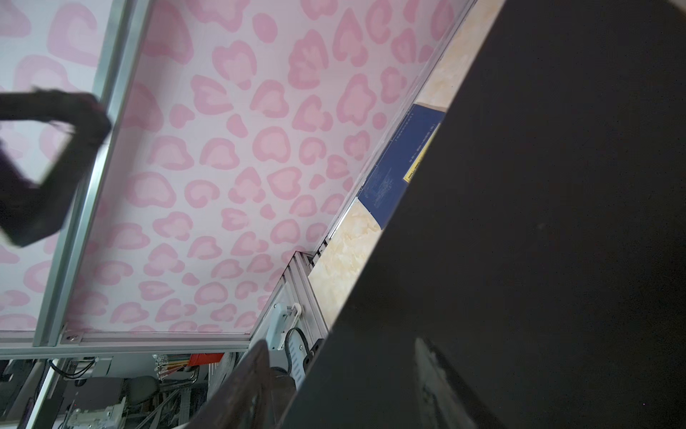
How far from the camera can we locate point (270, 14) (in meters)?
0.36

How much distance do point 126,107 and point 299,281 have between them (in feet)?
1.36

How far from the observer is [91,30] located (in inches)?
11.76

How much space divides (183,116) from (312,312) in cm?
39.9

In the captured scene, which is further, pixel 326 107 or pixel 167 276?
pixel 167 276

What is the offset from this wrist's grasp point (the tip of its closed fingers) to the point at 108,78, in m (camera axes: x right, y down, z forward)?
(-0.287, -0.209, 0.202)

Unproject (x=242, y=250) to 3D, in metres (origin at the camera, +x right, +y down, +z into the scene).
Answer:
(-0.223, 0.076, 0.544)

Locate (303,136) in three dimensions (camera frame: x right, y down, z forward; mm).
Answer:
(-72, -145, 474)

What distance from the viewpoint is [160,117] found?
0.37 m

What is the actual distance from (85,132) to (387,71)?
0.48 meters

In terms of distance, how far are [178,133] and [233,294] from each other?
368mm

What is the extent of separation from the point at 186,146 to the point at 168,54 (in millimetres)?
124

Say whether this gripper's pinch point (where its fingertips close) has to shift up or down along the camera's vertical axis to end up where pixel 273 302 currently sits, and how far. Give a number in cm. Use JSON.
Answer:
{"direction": "down", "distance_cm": 16.0}

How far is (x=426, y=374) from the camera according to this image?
3.19 inches

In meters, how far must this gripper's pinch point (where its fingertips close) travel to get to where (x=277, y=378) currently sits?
0.29

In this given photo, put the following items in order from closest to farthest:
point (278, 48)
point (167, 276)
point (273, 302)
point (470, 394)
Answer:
point (470, 394) < point (278, 48) < point (167, 276) < point (273, 302)

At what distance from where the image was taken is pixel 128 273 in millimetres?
467

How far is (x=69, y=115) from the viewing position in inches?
3.89

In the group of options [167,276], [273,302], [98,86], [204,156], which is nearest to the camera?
[98,86]

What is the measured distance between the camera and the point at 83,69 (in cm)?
31.2

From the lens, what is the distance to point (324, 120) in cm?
47.4

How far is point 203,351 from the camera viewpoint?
23.42 inches

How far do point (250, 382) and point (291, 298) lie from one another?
50.5 centimetres

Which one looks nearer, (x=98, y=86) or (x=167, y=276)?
(x=98, y=86)

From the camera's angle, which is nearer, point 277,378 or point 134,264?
point 277,378

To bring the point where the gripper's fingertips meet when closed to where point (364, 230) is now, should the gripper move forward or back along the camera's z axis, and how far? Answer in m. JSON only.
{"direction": "forward", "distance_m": 0.343}

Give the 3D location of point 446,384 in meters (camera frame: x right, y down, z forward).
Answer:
(0.030, 0.045, 0.069)
